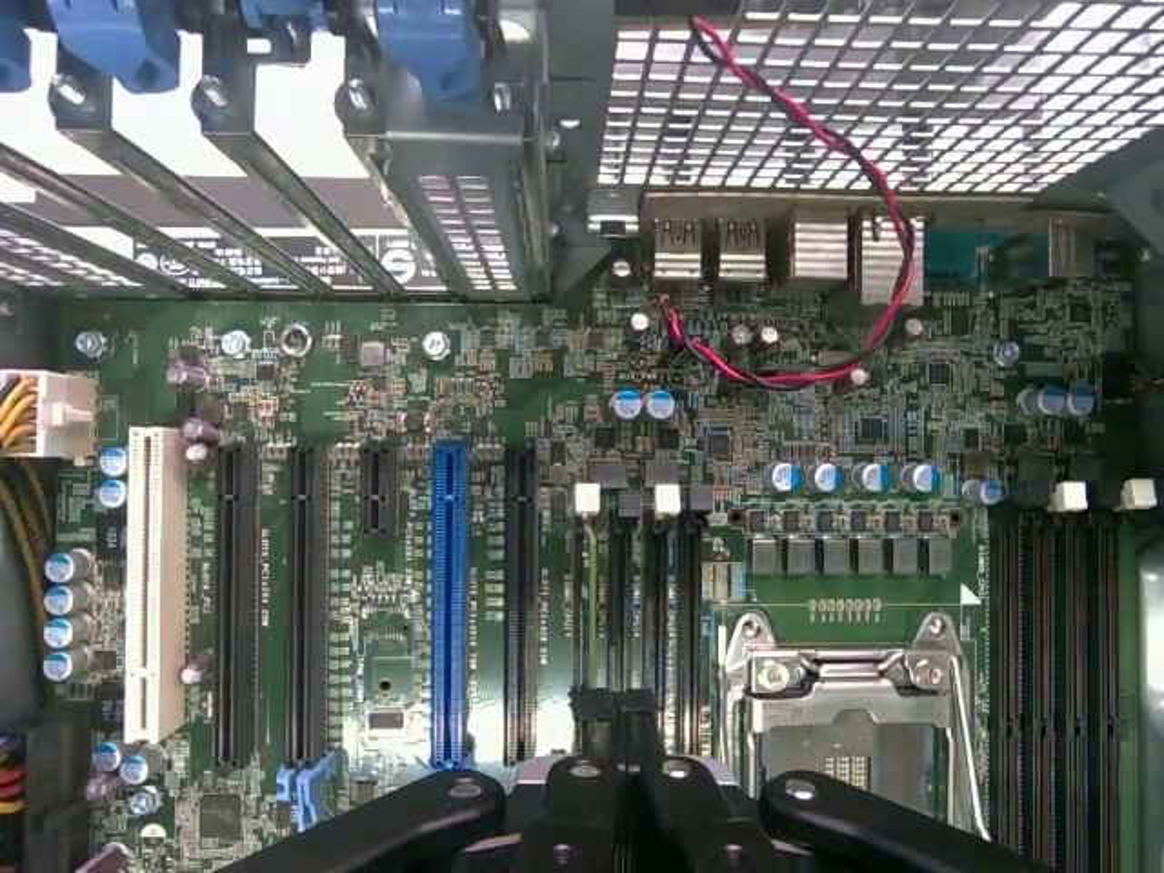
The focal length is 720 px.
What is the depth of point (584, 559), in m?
0.21
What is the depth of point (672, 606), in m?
0.21
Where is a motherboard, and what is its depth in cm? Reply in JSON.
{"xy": [430, 519], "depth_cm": 21.4}
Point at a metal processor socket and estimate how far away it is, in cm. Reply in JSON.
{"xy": [875, 717], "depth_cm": 20.9}
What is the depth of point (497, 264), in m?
0.18
